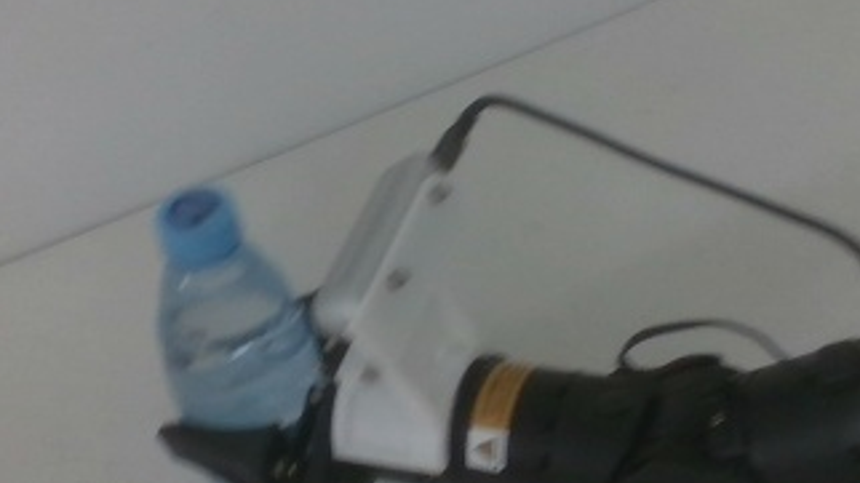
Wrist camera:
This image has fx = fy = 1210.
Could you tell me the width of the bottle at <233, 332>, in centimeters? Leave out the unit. 5
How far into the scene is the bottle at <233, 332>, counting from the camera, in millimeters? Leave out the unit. 455
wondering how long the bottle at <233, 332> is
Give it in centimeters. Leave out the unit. 10
